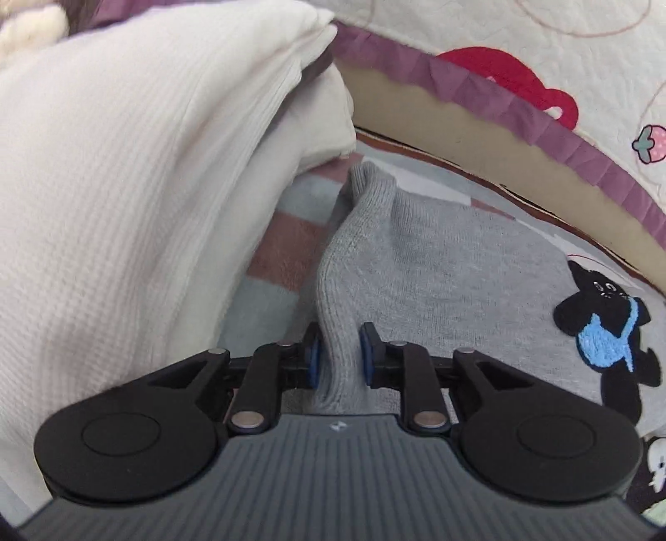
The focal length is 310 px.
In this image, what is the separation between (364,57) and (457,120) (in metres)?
0.131

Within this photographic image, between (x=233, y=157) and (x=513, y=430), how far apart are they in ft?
0.433

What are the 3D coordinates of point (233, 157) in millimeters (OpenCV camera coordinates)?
(-43, -44, 120)

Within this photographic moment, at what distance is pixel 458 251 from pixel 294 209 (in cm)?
12.4

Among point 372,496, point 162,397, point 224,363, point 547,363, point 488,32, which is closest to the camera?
point 372,496

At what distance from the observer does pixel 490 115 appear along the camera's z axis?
0.995 ft

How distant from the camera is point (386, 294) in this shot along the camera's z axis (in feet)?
0.584

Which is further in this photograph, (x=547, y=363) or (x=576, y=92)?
(x=576, y=92)

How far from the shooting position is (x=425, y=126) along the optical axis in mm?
340

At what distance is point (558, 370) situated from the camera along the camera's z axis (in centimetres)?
16.8

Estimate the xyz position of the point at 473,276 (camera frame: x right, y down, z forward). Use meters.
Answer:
(0.096, 0.009, 0.207)

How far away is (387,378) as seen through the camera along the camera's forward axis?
9.8 centimetres

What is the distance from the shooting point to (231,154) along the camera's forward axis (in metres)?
0.118

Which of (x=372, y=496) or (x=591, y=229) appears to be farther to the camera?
(x=591, y=229)

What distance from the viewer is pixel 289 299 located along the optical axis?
0.180m

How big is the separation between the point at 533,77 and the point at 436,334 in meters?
0.304

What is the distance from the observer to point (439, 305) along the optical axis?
18.9 centimetres

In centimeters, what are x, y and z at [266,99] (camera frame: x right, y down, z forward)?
(-3.4, -7.9, 13.3)

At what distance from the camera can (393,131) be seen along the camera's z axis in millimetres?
355

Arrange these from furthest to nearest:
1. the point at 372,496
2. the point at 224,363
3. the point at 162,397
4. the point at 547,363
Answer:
the point at 547,363, the point at 224,363, the point at 162,397, the point at 372,496

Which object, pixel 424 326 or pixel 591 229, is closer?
pixel 424 326

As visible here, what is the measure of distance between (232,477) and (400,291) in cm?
15.5

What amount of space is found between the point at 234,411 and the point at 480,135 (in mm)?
378
